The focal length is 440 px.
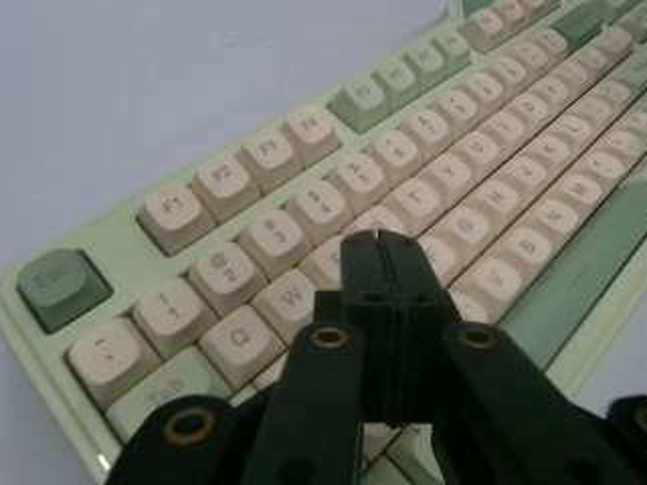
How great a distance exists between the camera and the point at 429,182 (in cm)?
16.0

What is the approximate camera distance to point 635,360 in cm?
15.6

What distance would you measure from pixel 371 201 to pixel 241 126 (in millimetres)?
92

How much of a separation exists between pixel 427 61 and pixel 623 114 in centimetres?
9.5

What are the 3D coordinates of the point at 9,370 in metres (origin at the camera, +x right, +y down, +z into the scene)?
(-0.103, 0.042, 0.143)

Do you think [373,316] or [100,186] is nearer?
[373,316]

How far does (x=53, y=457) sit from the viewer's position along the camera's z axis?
0.428 feet

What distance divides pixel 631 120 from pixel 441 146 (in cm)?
9.1

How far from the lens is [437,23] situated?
27.2cm

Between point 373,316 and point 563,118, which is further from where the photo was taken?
point 563,118

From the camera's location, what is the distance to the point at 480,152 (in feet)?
0.551

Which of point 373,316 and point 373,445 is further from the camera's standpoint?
point 373,445

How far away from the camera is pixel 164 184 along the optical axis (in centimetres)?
13.9

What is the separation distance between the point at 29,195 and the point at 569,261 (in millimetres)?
209

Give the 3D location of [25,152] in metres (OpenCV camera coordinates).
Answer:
(-0.132, -0.040, 0.195)

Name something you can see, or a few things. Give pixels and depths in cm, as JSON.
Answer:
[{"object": "keyboard", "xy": [466, 152], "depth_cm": 16.7}]

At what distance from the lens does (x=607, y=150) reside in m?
0.178

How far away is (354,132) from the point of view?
0.567 ft
